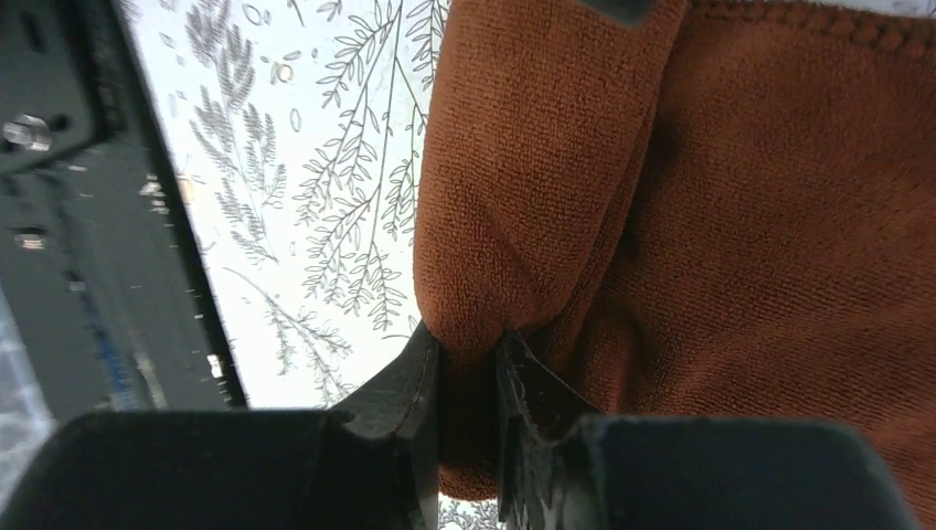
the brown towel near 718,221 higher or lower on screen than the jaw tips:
higher
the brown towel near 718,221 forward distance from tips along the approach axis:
0.8 cm
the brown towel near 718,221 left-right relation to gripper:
right
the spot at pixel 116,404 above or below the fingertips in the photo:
below
